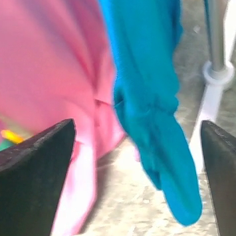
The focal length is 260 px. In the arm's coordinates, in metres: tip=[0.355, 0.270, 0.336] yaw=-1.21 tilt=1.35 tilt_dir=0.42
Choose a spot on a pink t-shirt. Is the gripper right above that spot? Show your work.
Pink t-shirt: pixel (8, 35)
Going straight down, the gripper lands at: (196, 190)
Gap right in the picture ≈ -0.217 m
Gap up in the picture ≈ 0.182 m
Picture right, in the arm's axes = (cos(yaw), sin(yaw)) = (cos(-1.21), sin(-1.21)) = (0.353, -0.936)
Picture up, in the arm's axes = (-sin(yaw), cos(yaw)) = (0.936, 0.353)
Move = gap right × picture right + gap up × picture up = -0.217 × (0.353, -0.936) + 0.182 × (0.936, 0.353) = (0.094, 0.267) m
New position = tip + move = (0.355, 0.270) + (0.094, 0.267) = (0.449, 0.537) m
Length of the move = √(0.094² + 0.267²) = 0.283 m
Lined up (within 0.02 m)? 0.283 ≥ 0.02, so no
